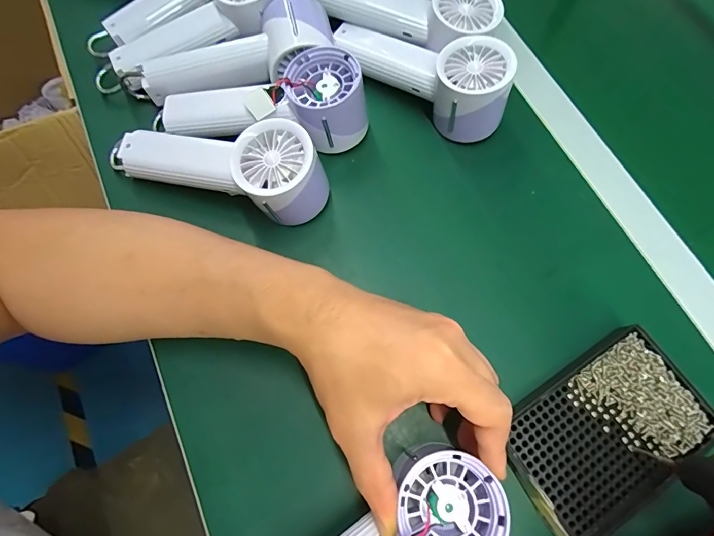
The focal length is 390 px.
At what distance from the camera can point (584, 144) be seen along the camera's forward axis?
0.356 m

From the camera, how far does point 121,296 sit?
0.252 m

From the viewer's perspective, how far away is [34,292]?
0.254 meters

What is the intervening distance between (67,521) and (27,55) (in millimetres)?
752

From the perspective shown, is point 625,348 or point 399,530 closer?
point 399,530

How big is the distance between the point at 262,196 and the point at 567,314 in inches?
10.19

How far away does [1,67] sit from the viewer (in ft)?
2.427

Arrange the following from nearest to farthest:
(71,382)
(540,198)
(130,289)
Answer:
(130,289) < (540,198) < (71,382)

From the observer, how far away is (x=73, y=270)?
252 mm

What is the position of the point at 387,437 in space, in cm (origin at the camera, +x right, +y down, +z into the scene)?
(2.2, 12.3, 28.4)

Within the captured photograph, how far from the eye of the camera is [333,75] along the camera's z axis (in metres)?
0.325

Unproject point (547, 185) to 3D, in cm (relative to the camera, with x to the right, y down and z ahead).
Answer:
(16.9, -7.4, 34.9)

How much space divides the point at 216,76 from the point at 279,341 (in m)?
0.254

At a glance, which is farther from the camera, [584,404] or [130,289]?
[584,404]

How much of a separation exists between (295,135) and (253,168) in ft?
0.130

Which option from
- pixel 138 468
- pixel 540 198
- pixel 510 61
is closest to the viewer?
pixel 510 61

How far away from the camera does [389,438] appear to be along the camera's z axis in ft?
0.933

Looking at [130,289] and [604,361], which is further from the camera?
[604,361]

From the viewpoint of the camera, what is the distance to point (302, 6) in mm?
346

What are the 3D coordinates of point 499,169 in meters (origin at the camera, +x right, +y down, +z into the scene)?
(0.130, -0.090, 0.360)

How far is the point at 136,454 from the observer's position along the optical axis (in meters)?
0.417

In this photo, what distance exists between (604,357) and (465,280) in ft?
0.383

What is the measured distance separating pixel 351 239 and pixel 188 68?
0.209 meters
